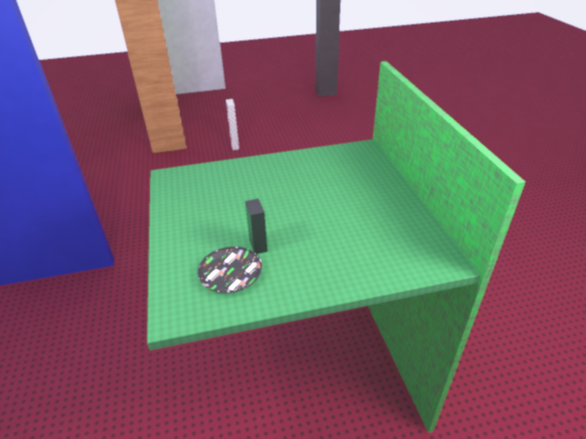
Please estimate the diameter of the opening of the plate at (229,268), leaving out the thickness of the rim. Approx. 6.3 inches.
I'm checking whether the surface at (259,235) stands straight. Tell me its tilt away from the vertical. Approx. 0°.
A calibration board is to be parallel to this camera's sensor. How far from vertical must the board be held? Approx. 39°.
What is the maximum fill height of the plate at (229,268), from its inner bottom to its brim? Approx. 0.6 inches.
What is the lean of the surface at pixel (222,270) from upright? Approx. 90°.
